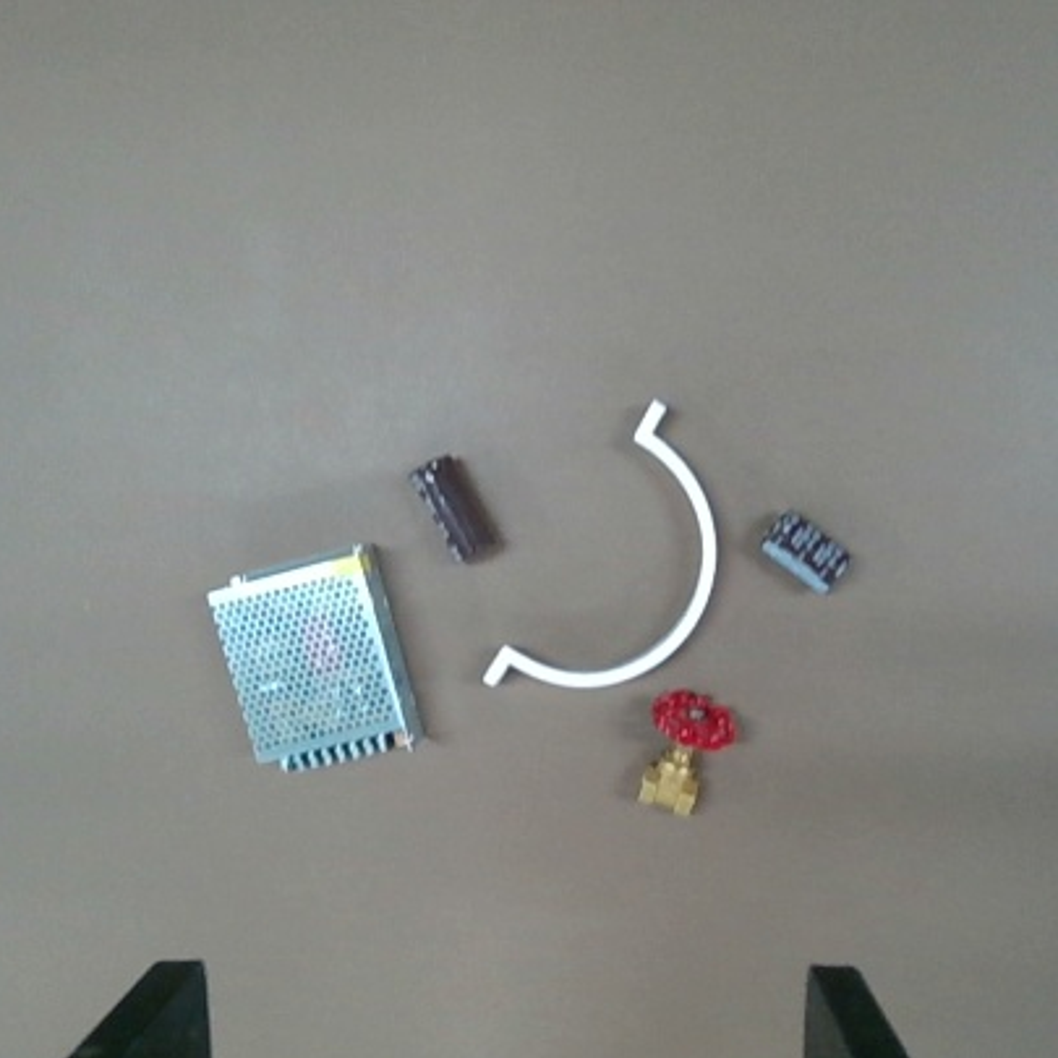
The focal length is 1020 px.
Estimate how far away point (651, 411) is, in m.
0.596
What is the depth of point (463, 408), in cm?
62.3
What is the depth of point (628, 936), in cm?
66.3
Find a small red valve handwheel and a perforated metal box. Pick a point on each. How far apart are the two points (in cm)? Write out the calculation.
Small red valve handwheel: at (693, 719), depth ≈ 61.1 cm
Perforated metal box: at (309, 638), depth ≈ 61.7 cm
Difference in the image plane ≈ 23.8 cm
Depth difference = 61.7 - 61.1 = 0.6 cm
Distance = sqrt(difference in the image plane^2 + depth difference^2) = sqrt(23.8^2 + 0.6^2) = 23.8 cm
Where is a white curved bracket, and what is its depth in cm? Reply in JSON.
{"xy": [513, 659], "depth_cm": 62.3}
